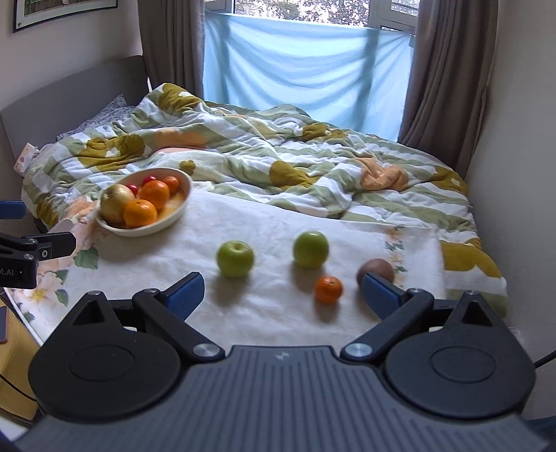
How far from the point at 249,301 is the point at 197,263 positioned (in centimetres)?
9.7

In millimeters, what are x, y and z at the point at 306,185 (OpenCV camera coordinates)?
(77, -85, 769)

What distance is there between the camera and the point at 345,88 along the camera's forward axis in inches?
52.81

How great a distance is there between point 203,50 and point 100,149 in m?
0.869

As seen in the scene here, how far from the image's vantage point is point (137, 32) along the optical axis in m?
1.224

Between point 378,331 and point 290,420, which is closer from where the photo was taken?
point 290,420

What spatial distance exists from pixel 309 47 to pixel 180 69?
0.798 meters

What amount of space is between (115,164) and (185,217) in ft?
2.401

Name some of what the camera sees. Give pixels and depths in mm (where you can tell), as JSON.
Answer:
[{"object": "cream bowl", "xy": [181, 209], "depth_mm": 393}, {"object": "kiwi", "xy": [377, 269]}, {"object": "white cloth", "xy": [278, 306], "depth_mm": 309}, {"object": "yellow apple", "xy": [116, 203], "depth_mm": 364}]

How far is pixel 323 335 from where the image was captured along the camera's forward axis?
27.9 centimetres

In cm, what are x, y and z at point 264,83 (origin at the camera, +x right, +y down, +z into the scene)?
(-10.2, -80.2, 146.1)

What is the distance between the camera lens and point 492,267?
17.71 inches

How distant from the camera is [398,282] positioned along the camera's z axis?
1.120 feet

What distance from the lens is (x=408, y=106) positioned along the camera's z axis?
3.851ft

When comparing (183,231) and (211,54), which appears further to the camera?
(211,54)

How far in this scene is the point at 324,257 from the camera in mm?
341

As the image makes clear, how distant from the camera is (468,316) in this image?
70 millimetres

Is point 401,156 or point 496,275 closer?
point 496,275
